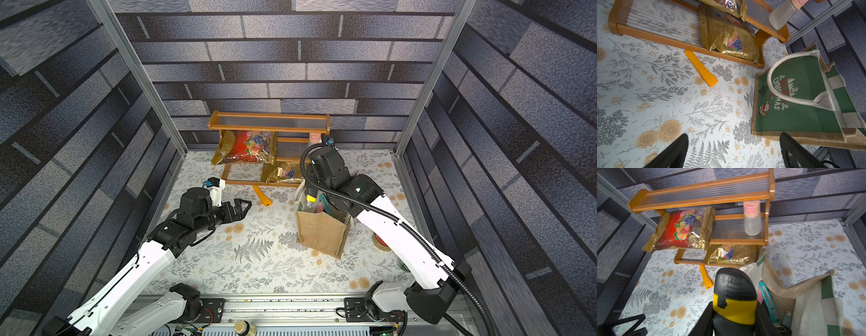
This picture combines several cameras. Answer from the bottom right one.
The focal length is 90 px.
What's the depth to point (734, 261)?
44.5 cm
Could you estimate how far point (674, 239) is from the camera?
36.1 cm
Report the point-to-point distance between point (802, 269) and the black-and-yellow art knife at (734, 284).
46.1 cm
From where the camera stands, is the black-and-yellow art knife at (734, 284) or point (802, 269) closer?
The black-and-yellow art knife at (734, 284)
